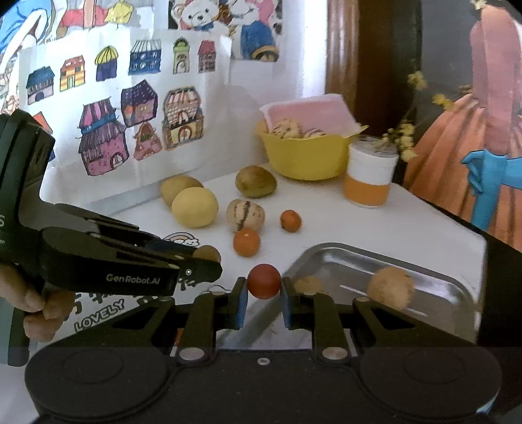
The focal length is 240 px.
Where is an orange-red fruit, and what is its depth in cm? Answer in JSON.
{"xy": [263, 281], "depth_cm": 13.8}
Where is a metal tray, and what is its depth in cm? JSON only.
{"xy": [457, 287], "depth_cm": 19.4}
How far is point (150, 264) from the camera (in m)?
0.123
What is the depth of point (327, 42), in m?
0.421
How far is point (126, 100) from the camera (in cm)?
27.8
